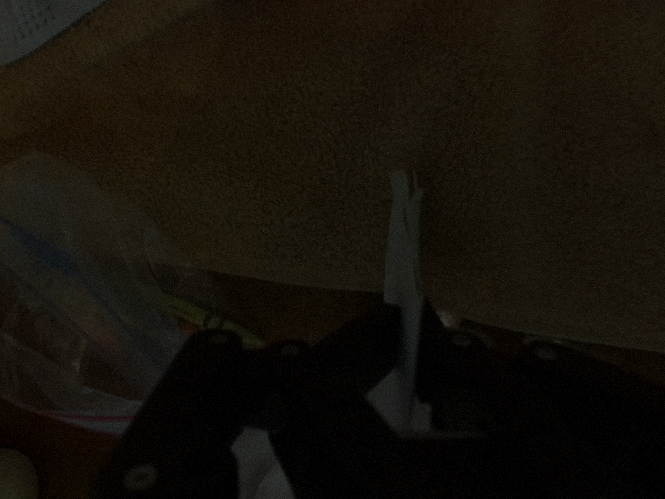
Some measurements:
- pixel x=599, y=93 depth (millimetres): 200
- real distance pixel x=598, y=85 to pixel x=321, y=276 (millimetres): 132
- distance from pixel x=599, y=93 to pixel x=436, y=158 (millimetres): 64
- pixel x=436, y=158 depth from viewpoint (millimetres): 211
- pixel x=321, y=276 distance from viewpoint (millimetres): 226
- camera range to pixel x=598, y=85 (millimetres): 200
